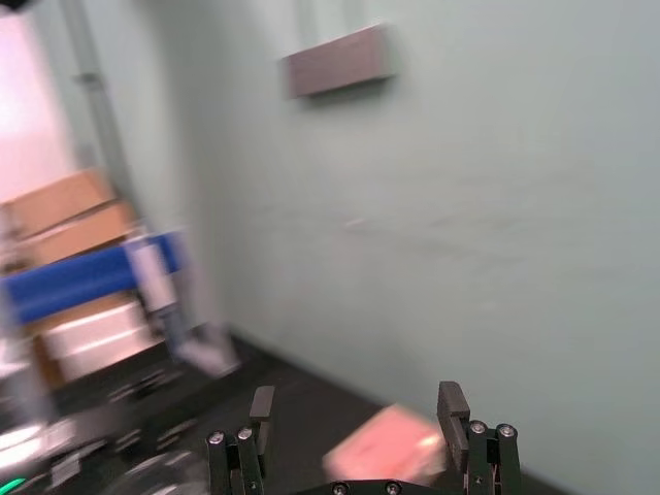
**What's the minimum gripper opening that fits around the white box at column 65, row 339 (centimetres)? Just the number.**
11.5

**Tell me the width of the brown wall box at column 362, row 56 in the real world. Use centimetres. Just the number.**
8.9

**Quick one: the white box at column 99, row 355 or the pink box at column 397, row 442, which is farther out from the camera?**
white box

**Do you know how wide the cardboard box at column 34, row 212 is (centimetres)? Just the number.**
15.7

